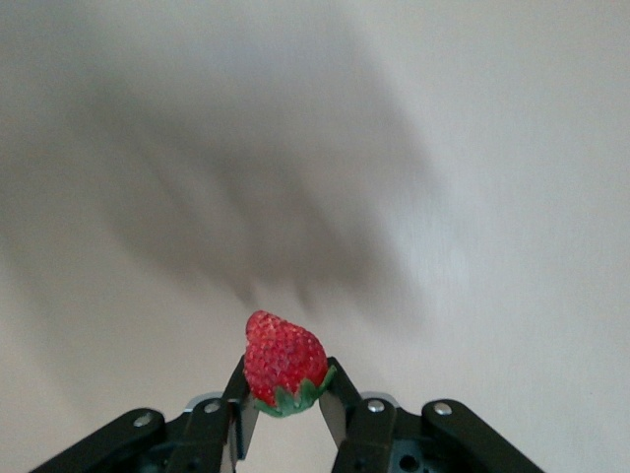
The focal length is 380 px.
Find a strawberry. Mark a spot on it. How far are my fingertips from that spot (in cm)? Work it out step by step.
Where the fingertips would meet: at (292, 376), depth ≈ 16.4 cm
Strawberry: at (287, 371), depth ≈ 13.1 cm
Forward = object depth - fingertip depth = 13.1 - 16.4 = -3.3 cm
Right of the fingertips ≈ 0.1 cm
Down from the fingertips ≈ -1.4 cm
Total distance = √(forward² + right² + down²) = √((-3.3)² + 0.1² + (-1.4)²) = 3.6 cm
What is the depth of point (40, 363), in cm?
23.7
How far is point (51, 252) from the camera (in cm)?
22.2
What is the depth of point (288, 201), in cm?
20.0
